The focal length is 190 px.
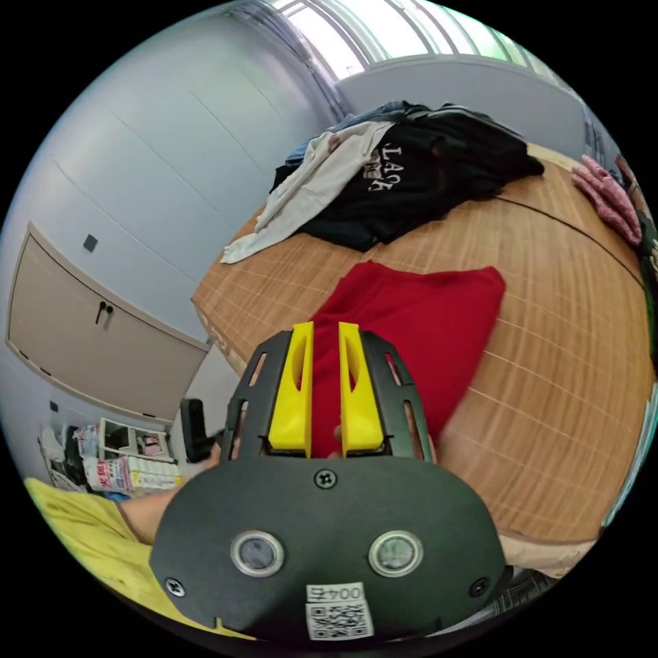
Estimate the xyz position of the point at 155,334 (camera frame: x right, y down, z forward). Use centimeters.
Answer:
(-150.7, 1.5, 129.1)

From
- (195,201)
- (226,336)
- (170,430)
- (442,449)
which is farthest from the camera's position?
(170,430)

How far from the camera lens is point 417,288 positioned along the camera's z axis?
12.85 inches

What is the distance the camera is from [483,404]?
22.6cm

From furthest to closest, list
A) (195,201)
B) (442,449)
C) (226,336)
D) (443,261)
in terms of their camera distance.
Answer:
(195,201)
(226,336)
(443,261)
(442,449)

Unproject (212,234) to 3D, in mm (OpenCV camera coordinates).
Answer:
(-976, -841, 1346)

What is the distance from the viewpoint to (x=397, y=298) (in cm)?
33.1

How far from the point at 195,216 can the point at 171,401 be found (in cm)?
187.4

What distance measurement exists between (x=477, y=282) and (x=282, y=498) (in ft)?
1.243

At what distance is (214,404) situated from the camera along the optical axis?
1.489 metres

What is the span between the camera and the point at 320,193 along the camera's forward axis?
566mm

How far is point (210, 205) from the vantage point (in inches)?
47.67

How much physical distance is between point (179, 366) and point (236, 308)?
156.4cm

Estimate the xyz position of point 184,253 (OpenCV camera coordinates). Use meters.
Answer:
(-1.172, -0.651, 1.245)

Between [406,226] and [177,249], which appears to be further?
[177,249]

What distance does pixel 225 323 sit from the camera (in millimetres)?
635

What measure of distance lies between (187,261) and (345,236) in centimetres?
148.6

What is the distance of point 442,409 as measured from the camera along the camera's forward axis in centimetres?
22.5

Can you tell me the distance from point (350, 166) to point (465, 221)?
38.4 centimetres

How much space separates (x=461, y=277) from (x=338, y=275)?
0.960 feet

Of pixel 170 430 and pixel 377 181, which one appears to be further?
pixel 170 430

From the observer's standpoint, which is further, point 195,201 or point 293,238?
point 195,201

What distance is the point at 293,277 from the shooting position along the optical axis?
56.2 cm
